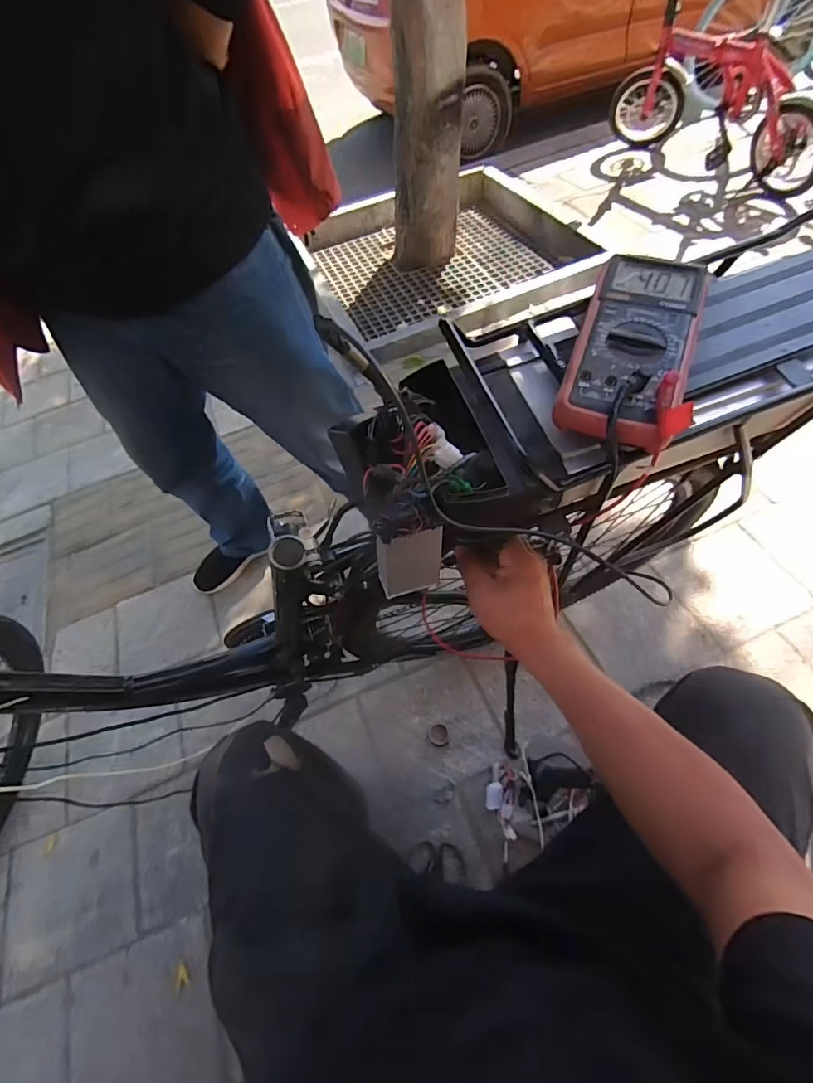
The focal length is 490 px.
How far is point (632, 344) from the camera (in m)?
0.363
